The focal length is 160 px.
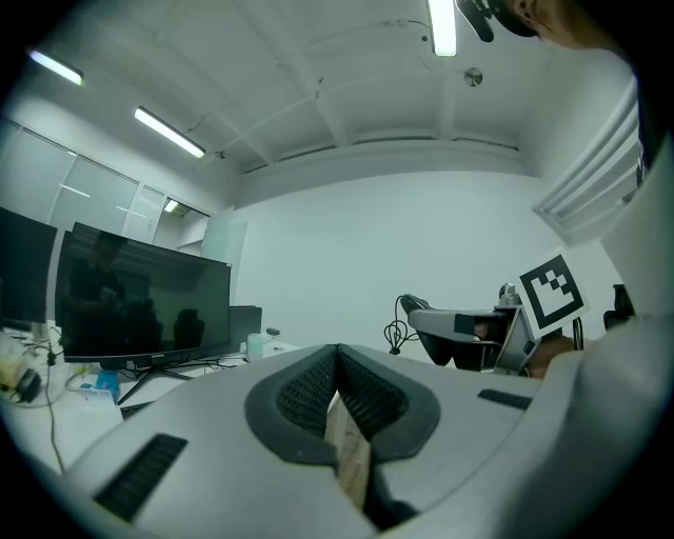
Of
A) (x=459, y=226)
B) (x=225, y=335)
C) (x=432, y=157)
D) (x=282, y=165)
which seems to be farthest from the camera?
(x=282, y=165)

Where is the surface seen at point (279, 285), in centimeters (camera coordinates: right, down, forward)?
(-80.7, 24.4, 214.5)

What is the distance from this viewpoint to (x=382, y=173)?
223.1 cm

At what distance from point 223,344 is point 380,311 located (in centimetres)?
144.4

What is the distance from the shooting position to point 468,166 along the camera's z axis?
1.762 metres

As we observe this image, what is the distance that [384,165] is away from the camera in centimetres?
224.6

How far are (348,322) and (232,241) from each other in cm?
262.4

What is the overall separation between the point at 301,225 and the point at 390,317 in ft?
5.510

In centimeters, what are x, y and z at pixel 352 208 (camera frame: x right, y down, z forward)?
(19.6, -77.9, 199.5)

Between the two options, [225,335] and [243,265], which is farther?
[243,265]

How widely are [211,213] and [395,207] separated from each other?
3.648 m

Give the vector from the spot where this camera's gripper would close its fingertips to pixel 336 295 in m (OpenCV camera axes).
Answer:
(-0.017, 0.263, 1.738)

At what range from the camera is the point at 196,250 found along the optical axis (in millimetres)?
2664

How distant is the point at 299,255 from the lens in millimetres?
2125

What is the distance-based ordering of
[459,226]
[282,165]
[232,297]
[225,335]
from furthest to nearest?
1. [282,165]
2. [232,297]
3. [459,226]
4. [225,335]

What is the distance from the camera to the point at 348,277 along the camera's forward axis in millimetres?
1840

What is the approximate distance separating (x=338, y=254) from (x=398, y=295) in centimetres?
85.0

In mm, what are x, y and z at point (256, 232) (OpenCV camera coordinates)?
(-1390, -627, 2532)

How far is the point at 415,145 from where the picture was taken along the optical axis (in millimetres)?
2057

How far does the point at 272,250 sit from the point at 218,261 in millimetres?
1730

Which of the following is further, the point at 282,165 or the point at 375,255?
the point at 282,165

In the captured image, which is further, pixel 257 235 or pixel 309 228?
pixel 257 235

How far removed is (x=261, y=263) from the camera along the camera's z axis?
234.2cm

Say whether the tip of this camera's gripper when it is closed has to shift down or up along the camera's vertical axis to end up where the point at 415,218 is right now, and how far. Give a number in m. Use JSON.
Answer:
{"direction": "up", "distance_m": 0.639}

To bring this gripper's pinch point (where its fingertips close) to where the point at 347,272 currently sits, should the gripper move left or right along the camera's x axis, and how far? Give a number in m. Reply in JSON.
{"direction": "right", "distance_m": 0.106}

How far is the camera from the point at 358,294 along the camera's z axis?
1.766m

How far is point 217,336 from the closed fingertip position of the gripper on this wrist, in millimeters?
795
